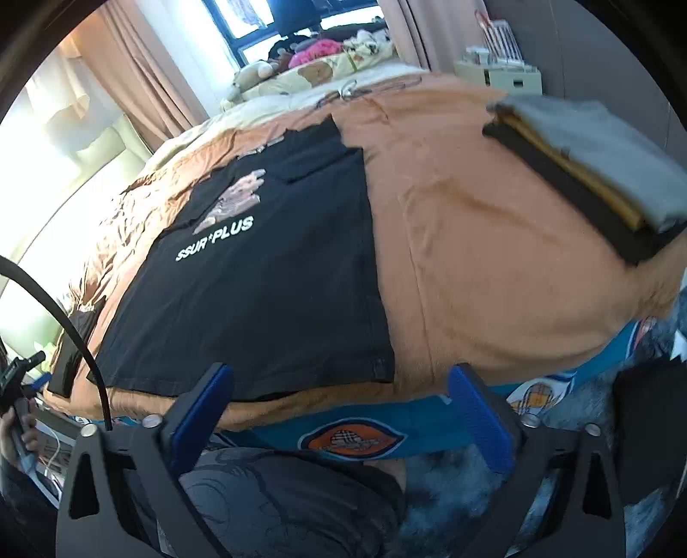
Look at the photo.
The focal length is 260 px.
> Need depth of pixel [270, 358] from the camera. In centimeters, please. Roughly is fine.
Roughly 23 cm.
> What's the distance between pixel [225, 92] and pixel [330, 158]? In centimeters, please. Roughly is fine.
Roughly 156 cm.
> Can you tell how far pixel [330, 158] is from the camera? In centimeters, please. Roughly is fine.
Roughly 49 cm.
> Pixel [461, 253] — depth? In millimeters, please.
Roughly 237 mm.
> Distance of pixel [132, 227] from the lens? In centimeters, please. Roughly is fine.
Roughly 81 cm.
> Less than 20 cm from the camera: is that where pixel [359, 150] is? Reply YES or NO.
NO.
